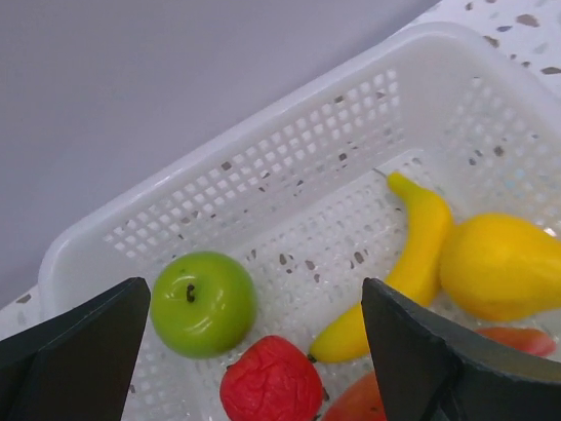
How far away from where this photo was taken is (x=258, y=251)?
35.4 cm

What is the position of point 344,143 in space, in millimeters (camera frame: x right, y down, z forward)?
(51, -53, 321)

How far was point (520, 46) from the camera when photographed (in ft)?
1.199

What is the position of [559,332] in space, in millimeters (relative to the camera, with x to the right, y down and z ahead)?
(199, 87, 283)

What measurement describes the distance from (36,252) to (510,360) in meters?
0.417

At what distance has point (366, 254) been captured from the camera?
33.2cm

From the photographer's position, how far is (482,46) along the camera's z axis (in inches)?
10.11

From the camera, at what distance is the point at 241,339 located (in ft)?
0.952

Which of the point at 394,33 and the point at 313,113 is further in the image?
the point at 394,33

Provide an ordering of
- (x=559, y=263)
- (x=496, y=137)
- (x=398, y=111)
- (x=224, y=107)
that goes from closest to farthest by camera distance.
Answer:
(x=559, y=263)
(x=496, y=137)
(x=398, y=111)
(x=224, y=107)

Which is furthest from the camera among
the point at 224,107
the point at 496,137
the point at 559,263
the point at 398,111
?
the point at 224,107

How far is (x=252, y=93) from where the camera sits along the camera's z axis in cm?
37.5

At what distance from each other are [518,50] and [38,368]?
0.428 meters

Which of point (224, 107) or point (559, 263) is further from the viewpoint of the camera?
point (224, 107)

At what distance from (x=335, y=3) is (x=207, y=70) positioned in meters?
0.125

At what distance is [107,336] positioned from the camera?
110 mm

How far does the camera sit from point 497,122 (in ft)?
0.867

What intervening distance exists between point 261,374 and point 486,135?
0.222m

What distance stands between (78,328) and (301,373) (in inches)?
7.68

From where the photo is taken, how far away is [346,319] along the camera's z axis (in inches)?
11.21

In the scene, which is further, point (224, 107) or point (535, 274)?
point (224, 107)

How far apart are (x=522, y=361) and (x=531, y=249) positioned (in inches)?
7.34

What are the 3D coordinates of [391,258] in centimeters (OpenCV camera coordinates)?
(9.0, 3.9, 32.6)
